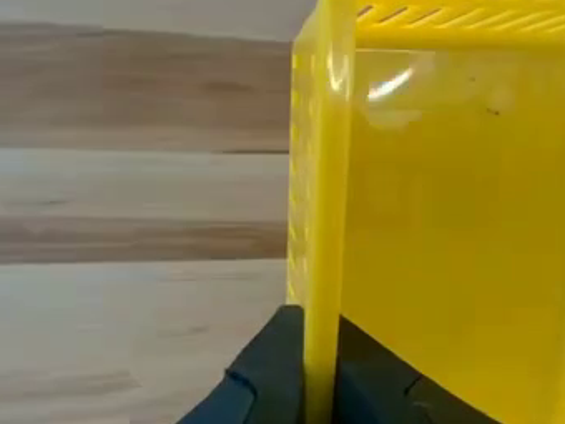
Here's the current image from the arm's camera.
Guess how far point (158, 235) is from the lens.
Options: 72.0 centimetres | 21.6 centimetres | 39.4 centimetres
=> 21.6 centimetres
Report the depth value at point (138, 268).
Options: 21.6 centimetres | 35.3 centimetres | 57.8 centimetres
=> 21.6 centimetres
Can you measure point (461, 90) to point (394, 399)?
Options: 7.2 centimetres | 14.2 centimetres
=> 14.2 centimetres
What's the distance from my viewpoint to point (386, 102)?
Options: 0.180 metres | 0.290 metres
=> 0.180 metres
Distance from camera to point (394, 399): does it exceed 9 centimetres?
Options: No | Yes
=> No
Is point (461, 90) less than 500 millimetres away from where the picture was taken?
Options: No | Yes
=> Yes
